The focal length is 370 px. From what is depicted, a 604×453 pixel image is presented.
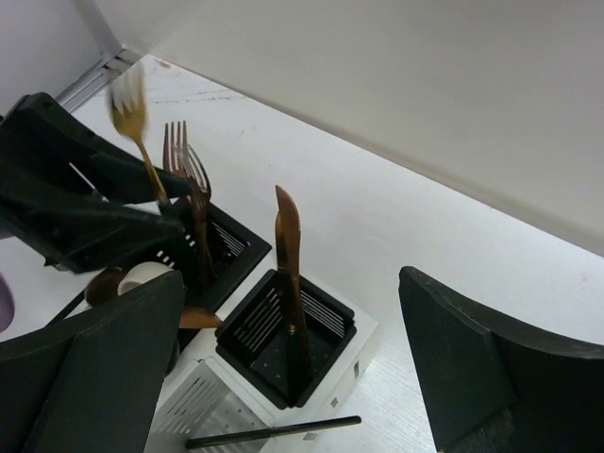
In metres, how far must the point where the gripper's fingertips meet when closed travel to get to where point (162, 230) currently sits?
0.147

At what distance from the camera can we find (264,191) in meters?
0.502

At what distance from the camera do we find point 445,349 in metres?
0.100

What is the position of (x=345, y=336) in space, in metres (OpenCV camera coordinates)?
(0.030, 0.077, 0.269)

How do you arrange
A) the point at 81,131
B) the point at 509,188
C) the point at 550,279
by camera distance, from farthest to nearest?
the point at 509,188, the point at 550,279, the point at 81,131

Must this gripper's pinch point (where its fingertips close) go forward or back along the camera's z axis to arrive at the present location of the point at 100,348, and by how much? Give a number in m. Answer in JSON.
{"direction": "back", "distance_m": 0.061}

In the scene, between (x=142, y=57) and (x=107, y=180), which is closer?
(x=107, y=180)

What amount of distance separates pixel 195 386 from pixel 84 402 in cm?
22.8

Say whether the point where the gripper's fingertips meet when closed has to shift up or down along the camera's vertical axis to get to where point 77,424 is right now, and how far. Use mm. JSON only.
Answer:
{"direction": "down", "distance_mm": 23}

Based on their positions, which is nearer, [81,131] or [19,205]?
[19,205]

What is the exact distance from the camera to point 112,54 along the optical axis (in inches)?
28.98

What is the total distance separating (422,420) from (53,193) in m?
0.358

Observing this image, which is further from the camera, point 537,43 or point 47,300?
point 47,300

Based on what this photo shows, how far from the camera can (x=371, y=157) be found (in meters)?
0.508

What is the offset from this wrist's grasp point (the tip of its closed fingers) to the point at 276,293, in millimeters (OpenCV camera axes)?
(-19, 36, 175)

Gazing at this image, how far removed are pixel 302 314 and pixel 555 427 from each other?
25.2 centimetres

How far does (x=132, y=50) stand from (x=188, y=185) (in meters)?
0.575

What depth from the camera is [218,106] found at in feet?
1.947

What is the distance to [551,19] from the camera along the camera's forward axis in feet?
0.893

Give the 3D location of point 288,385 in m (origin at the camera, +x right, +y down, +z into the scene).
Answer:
(-0.014, 0.145, 0.345)

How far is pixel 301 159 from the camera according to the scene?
52.0 cm

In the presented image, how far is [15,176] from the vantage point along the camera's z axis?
0.219 m

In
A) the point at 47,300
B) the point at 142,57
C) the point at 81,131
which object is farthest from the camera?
the point at 142,57

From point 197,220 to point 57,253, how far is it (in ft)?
0.386

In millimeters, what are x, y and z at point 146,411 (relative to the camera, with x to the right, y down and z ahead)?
(-48, 56, 113)

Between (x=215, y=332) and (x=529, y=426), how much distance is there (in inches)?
9.69

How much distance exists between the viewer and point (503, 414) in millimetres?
71
